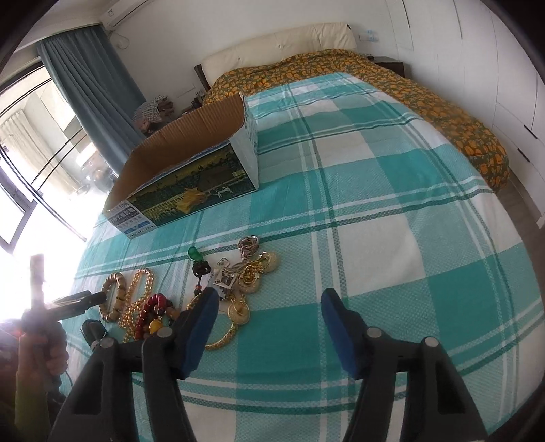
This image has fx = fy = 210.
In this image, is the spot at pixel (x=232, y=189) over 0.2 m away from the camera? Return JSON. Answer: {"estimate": true}
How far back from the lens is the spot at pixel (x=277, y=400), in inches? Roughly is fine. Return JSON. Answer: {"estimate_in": 5}
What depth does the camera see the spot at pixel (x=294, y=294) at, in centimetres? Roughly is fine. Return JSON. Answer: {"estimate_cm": 18}
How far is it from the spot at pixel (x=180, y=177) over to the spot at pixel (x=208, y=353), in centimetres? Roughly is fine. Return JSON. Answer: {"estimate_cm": 21}
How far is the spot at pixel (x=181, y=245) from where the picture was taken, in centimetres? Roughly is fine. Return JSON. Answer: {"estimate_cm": 27}
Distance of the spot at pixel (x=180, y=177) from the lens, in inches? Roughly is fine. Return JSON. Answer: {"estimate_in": 10}
